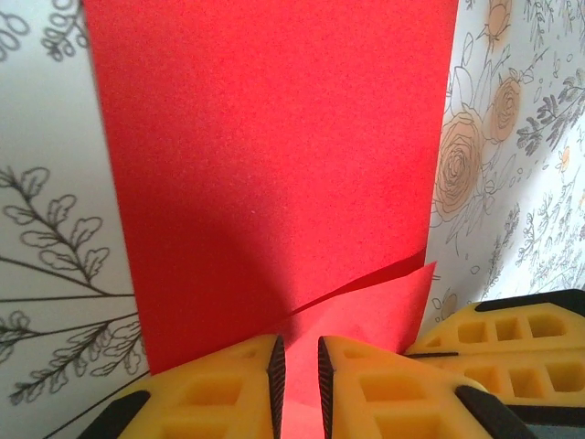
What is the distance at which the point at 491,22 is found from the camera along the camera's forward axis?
126mm

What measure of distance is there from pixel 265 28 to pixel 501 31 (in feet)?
0.356

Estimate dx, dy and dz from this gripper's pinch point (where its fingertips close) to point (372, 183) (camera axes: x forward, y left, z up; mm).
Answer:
(11, -21, 45)

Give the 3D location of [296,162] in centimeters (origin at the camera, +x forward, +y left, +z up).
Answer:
(8.5, 0.0, 1.4)

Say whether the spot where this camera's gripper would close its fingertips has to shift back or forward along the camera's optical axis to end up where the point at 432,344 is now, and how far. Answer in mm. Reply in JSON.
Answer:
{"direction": "forward", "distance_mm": 44}

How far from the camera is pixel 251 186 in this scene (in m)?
0.078

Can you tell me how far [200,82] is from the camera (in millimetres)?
66

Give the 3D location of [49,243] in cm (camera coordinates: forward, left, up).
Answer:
(5.6, 3.9, -0.4)

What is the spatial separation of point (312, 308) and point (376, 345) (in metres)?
0.039

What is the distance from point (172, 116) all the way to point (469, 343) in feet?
0.442

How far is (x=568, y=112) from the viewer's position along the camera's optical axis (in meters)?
0.203

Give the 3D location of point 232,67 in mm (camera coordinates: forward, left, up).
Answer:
(69, 12, 30)

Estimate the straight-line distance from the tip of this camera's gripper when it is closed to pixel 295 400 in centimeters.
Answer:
2.1

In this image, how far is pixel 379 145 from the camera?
0.103m

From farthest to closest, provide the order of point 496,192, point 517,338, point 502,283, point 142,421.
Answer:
point 502,283, point 496,192, point 517,338, point 142,421

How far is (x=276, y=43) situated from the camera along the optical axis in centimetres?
7.4

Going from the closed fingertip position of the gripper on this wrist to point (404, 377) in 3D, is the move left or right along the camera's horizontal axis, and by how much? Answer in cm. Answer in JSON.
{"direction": "right", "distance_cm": 1.9}

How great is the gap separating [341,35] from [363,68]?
1.1 centimetres

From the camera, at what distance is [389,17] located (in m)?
0.093

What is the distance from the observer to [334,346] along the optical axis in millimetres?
81

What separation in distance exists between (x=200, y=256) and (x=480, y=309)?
0.117 meters

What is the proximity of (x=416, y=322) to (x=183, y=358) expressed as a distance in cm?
9.5

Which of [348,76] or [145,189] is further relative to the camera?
[348,76]

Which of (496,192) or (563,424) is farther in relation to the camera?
(496,192)

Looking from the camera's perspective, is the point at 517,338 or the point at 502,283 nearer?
the point at 517,338

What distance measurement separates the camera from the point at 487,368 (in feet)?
0.391

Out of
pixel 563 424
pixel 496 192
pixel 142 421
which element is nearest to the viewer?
pixel 142 421
